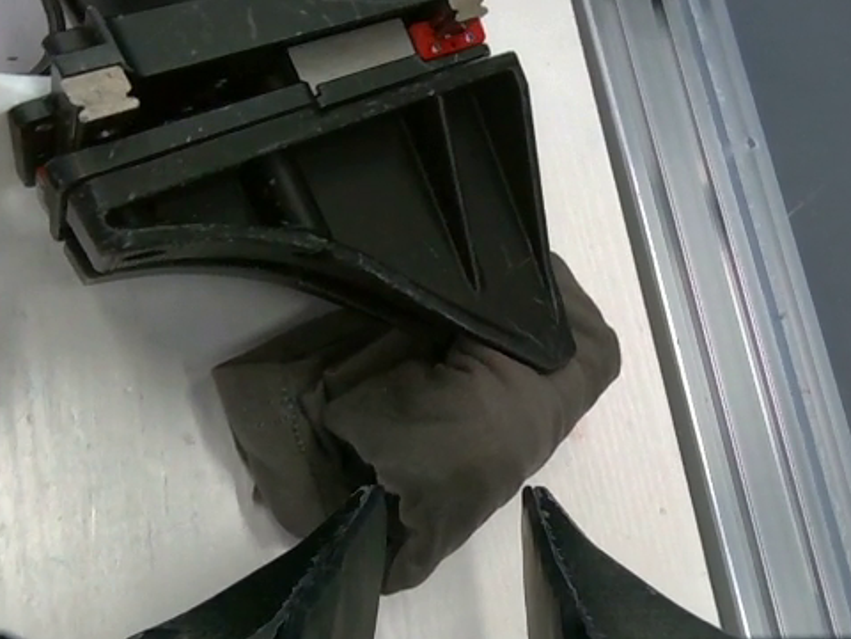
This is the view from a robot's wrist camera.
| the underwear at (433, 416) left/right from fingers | Left: 0.007 m |
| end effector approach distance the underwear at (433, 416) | 0.030 m |
